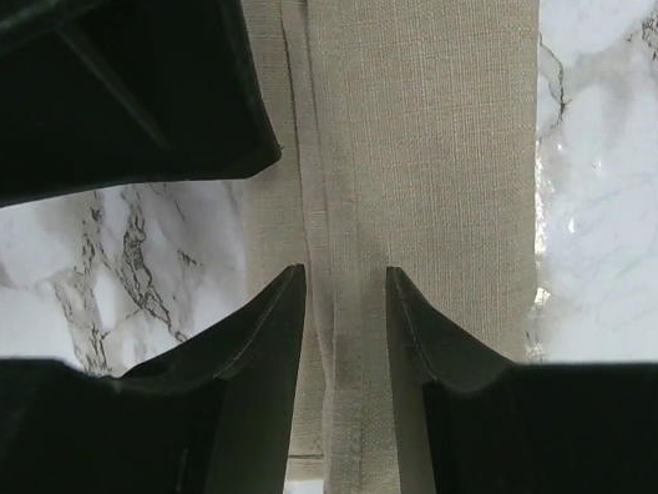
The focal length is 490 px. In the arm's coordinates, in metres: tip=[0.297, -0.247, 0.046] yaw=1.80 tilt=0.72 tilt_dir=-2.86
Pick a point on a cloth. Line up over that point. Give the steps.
Cloth: at (391, 20)
Spot straight below the gripper: (347, 271)
Offset right in the image ≈ 0.014 m
Offset up in the image ≈ 0.077 m
Image right, in the arm's axes = (cos(yaw), sin(yaw)) = (cos(1.80), sin(1.80)) = (-0.227, 0.974)
Image up, in the arm's axes = (-sin(yaw), cos(yaw)) = (-0.974, -0.227)
Move = offset right × image right + offset up × image up = 0.014 × (-0.227, 0.974) + 0.077 × (-0.974, -0.227) = (-0.078, -0.004) m
Target = tip + move = (0.297, -0.247) + (-0.078, -0.004) = (0.219, -0.251) m
Length of the move = √((-0.078)² + (-0.004)²) = 0.078 m
Lined up before moving (within 0.02 m)? 0.078 ≥ 0.02, so no
